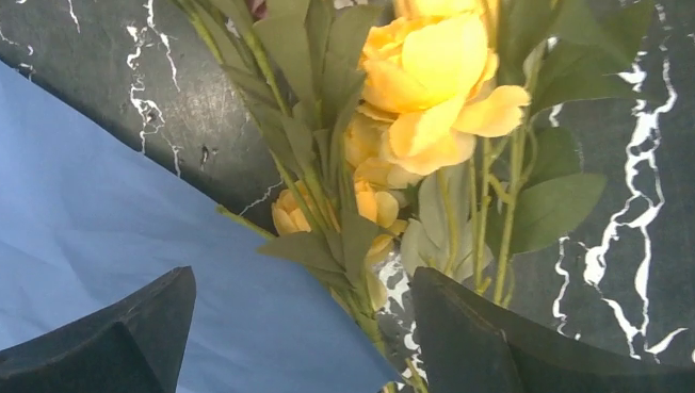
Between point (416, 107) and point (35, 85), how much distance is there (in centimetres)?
16.4

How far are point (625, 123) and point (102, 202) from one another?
0.254 metres

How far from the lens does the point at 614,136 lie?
0.239 m

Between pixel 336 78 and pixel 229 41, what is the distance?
5.3cm

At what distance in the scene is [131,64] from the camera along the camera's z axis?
0.199 metres

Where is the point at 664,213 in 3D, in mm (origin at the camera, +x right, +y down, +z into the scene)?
(163, 9, 250)

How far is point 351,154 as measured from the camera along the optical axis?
0.624 feet

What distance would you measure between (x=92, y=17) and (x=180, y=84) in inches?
1.82

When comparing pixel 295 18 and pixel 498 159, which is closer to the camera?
pixel 295 18

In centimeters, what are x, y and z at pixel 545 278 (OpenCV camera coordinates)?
(10.2, 4.3, 24.7)

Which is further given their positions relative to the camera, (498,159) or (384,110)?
(498,159)

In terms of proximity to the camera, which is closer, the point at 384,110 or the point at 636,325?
the point at 384,110

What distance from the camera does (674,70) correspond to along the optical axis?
0.238m

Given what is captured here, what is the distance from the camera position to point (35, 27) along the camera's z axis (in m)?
0.191

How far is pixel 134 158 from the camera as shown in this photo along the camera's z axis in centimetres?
20.4

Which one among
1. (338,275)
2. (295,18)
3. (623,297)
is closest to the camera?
(295,18)

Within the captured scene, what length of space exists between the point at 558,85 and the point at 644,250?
11.2 cm

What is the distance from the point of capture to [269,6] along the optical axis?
6.51 inches

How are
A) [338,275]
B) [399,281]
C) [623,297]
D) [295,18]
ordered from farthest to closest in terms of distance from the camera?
[623,297] → [399,281] → [338,275] → [295,18]

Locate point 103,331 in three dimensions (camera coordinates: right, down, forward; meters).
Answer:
(-0.047, 0.026, 0.085)

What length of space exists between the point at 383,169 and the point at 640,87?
0.466 feet

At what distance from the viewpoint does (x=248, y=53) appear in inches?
7.34

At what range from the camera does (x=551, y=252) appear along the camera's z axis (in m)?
0.245
